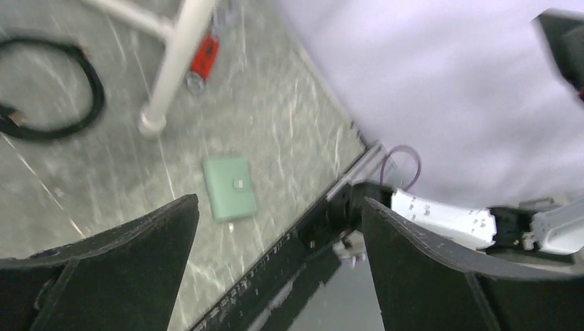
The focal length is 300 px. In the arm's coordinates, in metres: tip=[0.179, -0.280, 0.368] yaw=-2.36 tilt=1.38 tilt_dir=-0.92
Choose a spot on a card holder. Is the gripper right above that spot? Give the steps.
Card holder: at (231, 187)
Spot straight below the gripper: (141, 269)
Offset right in the image ≈ 0.115 m
Offset up in the image ≈ 0.148 m
Image right, in the arm's axes = (cos(yaw), sin(yaw)) = (cos(-2.36), sin(-2.36)) = (-0.710, -0.704)
Image up, in the arm's axes = (-sin(yaw), cos(yaw)) = (0.704, -0.710)
Move = offset right × image right + offset up × image up = 0.115 × (-0.710, -0.704) + 0.148 × (0.704, -0.710) = (0.023, -0.186) m
Target = tip + move = (0.179, -0.280) + (0.023, -0.186) = (0.202, -0.466) m
Distance to move = √(0.023² + (-0.186)²) = 0.187 m
Lined up (within 0.02 m)? 0.187 ≥ 0.02, so no
